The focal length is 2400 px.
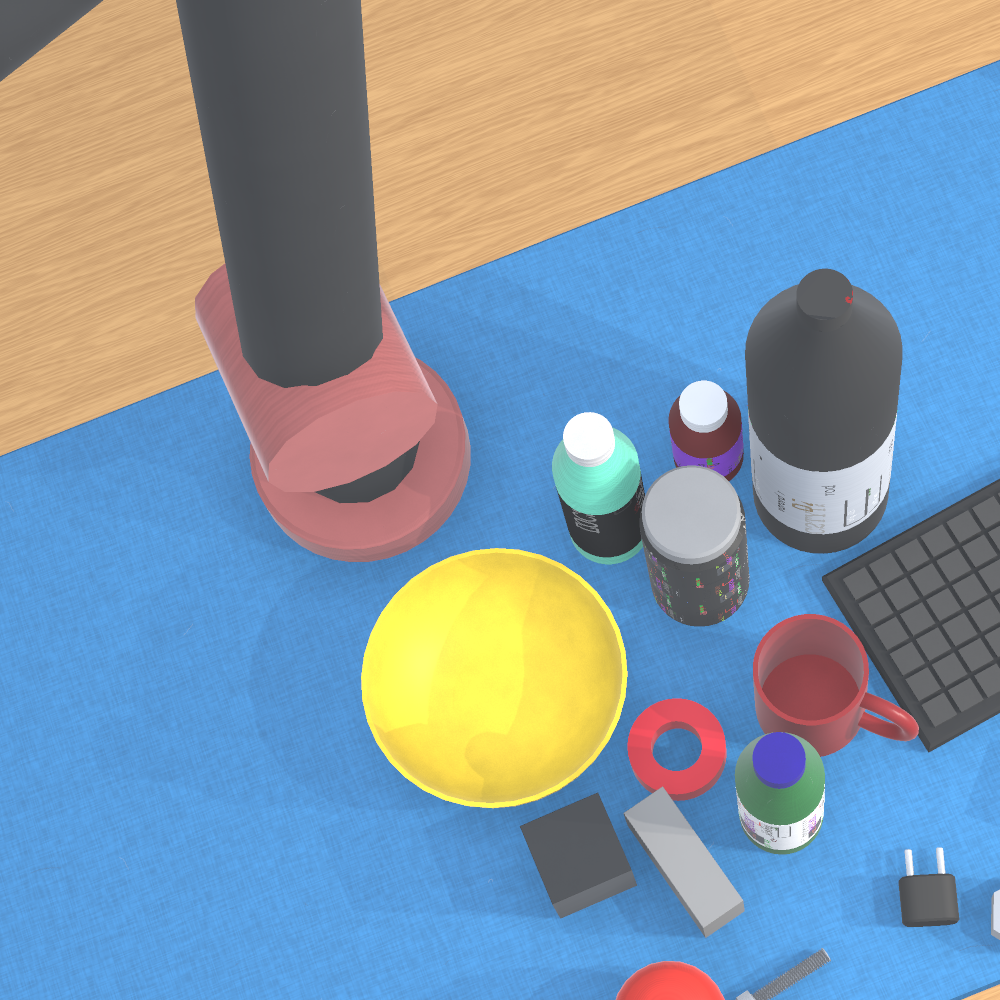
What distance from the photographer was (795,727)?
4.731 ft

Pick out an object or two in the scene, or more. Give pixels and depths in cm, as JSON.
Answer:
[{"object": "bolt", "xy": [788, 977], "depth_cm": 145.4}, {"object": "charger", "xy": [928, 895], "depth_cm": 145.1}]

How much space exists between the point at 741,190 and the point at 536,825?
0.472 meters

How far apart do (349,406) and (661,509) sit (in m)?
0.197

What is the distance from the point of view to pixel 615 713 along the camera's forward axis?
1477mm

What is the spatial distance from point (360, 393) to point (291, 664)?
0.858 ft

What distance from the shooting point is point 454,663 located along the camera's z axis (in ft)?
5.092

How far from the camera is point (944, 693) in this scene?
4.917ft

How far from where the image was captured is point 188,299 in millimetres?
2713

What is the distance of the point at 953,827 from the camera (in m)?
1.484

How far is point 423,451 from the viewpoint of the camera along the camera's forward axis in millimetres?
1571

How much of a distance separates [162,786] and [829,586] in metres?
0.449

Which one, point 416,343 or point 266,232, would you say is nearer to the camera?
point 266,232

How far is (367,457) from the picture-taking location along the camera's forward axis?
1453mm

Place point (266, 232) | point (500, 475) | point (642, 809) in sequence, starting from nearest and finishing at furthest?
point (266, 232), point (642, 809), point (500, 475)

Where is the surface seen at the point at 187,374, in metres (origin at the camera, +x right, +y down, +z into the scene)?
(-0.349, -0.140, 2.682)

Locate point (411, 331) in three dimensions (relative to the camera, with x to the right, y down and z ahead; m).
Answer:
(-0.060, -0.115, 1.640)

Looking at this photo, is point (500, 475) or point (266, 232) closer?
point (266, 232)
